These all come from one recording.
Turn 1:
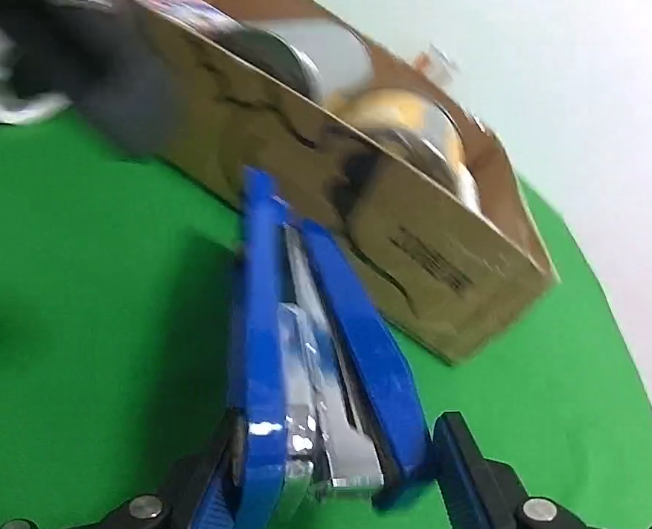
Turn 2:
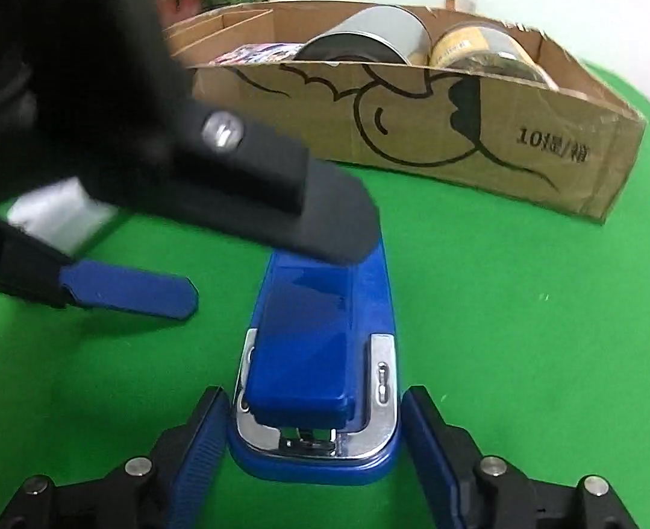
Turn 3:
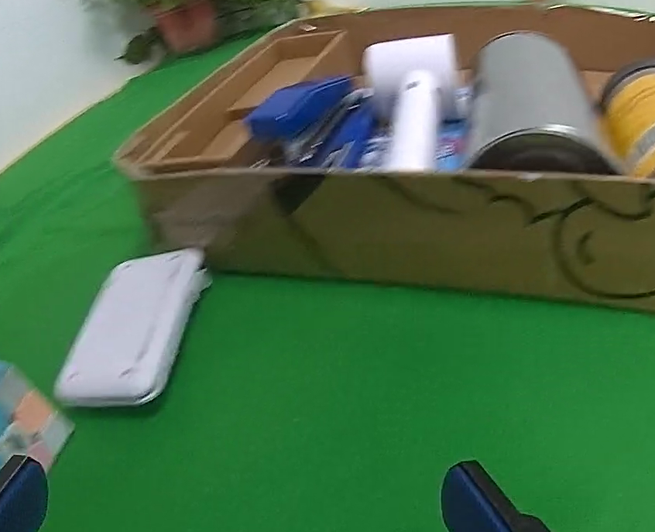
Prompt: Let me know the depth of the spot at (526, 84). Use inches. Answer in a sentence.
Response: It's 8.4 inches away.

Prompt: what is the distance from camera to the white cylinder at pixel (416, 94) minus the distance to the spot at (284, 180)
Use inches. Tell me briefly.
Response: by 2.2 inches

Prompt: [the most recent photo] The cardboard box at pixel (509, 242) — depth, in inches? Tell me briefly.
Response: Approximately 8.0 inches.

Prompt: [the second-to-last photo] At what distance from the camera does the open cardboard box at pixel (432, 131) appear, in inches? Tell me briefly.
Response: 7.7 inches.

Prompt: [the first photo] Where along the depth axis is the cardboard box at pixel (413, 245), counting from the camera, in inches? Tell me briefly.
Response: 8.8 inches.

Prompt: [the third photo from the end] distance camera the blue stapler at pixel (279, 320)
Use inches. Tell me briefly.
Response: Around 5.1 inches.

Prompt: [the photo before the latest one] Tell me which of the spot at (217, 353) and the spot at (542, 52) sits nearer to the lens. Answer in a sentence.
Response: The nearer one is the spot at (217, 353).

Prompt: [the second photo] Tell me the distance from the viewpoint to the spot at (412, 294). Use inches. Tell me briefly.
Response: About 6.3 inches.

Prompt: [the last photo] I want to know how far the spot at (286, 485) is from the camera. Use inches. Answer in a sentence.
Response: The depth is 6.8 inches.

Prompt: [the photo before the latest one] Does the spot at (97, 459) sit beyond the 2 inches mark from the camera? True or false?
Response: True

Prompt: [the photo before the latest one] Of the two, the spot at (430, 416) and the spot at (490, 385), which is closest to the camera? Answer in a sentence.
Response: The spot at (430, 416) is closer to the camera.

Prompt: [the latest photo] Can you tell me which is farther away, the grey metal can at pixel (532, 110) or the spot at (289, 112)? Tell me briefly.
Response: Looks like the spot at (289, 112).

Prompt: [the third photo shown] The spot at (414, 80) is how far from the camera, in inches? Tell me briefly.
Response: Approximately 11.5 inches.

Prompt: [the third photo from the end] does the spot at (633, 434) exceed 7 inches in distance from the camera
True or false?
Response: True

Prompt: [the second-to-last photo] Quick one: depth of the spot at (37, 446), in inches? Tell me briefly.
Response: Approximately 4.2 inches.

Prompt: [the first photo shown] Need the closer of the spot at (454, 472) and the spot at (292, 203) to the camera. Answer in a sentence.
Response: The spot at (454, 472) is nearer.

